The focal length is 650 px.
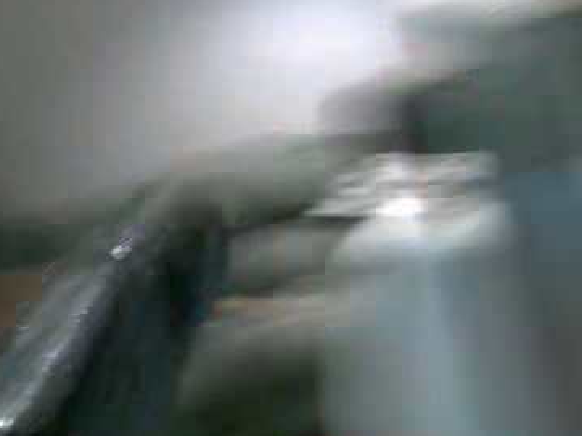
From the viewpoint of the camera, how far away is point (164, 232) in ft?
0.266

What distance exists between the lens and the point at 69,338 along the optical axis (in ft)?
0.205

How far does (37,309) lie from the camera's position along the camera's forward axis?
67mm

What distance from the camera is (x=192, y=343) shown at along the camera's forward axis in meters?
0.091

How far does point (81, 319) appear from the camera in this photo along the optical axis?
0.064 metres

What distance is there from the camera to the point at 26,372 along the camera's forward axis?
0.060 metres

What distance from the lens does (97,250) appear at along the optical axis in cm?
7.5

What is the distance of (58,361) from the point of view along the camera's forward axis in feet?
0.200

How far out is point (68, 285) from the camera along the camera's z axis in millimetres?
70
